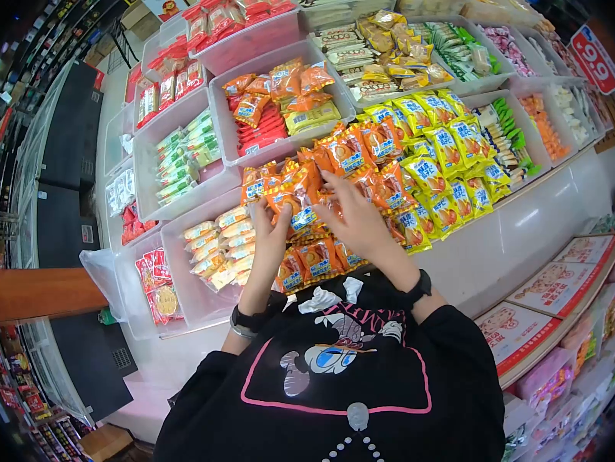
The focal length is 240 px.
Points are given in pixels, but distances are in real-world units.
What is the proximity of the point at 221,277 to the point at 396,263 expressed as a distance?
1.730ft

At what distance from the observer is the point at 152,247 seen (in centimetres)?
69.6

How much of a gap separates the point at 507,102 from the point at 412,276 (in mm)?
748

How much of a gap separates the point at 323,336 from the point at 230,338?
168 millimetres

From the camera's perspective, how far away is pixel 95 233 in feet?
5.759

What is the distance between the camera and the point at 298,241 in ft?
1.639

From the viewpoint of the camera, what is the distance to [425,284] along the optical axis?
11.42 inches

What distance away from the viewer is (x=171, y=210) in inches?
22.81

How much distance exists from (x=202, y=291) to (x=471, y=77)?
3.522 ft

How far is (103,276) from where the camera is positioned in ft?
2.609

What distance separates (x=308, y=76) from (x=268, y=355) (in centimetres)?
54.4

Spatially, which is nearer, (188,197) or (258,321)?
(258,321)

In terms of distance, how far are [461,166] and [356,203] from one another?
28.6 centimetres

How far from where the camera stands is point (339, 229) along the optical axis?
12.48 inches

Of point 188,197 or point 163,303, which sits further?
point 163,303

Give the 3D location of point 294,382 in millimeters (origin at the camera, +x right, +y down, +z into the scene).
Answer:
(-12, 140, 188)

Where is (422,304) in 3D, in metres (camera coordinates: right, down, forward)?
(0.166, 0.105, 0.302)

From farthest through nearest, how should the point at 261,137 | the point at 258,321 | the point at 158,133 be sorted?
the point at 158,133
the point at 261,137
the point at 258,321

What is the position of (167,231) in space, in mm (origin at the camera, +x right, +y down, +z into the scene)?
(-409, 0, 606)

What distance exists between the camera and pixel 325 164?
17.04 inches

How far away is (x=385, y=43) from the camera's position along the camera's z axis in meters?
0.459

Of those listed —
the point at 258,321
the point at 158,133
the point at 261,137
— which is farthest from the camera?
the point at 158,133
